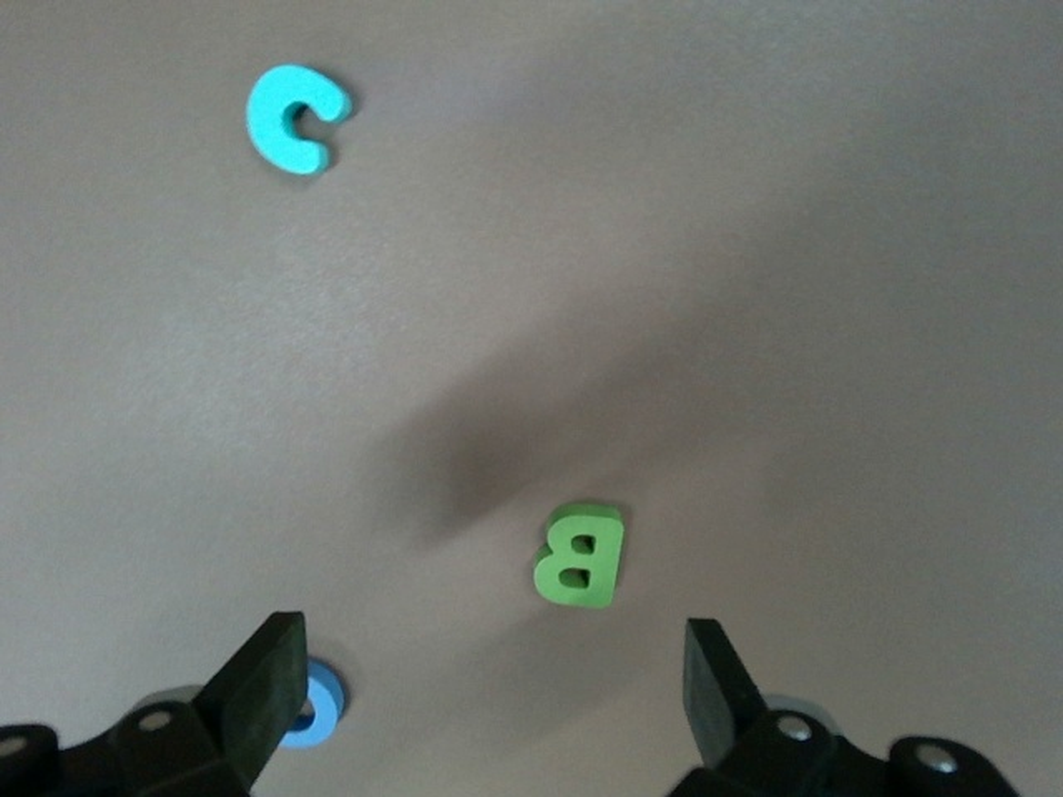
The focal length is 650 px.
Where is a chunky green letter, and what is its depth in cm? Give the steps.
Position in the image: (577, 563)
Opposite edges: (543, 547), (618, 561)
Apparent size = sqrt((618 - 543)^2 + (561 - 547)^2) = 76 px
Actual size: about 2.3 cm
Depth = focal length * actual size / apparent size = 650 * 2.3 / 76 = 19.7 cm
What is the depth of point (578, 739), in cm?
22.4
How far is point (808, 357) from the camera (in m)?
0.18
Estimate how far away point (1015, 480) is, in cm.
19.3
